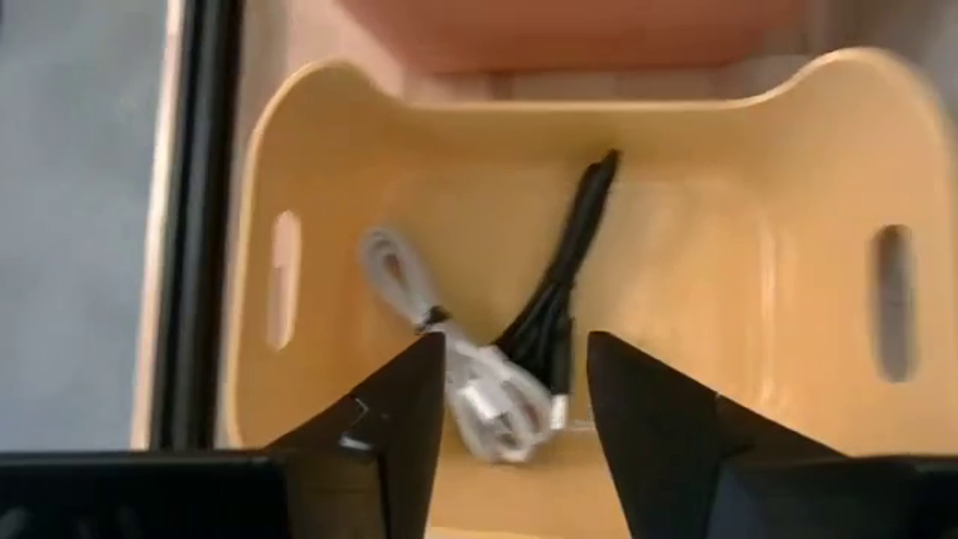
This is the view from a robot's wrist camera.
* **the yellow bin at pixel 704,180 depth along approach from the fingertips:** 4.5 inches
* **lateral move to align with the yellow bin at pixel 704,180:** 3.4 inches to the right
